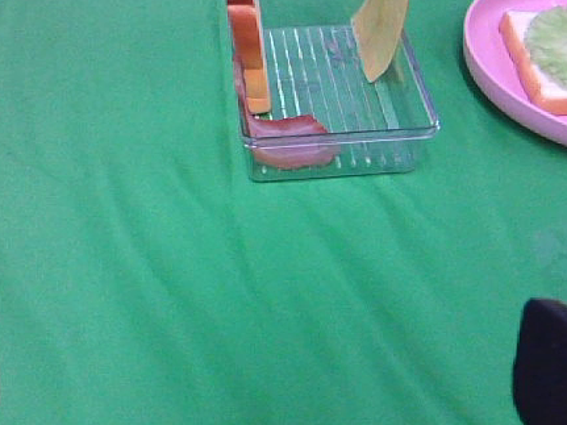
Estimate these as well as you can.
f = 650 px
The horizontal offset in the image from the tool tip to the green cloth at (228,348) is 1.2 centimeters left.
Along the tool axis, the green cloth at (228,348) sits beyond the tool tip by 21.8 centimeters.
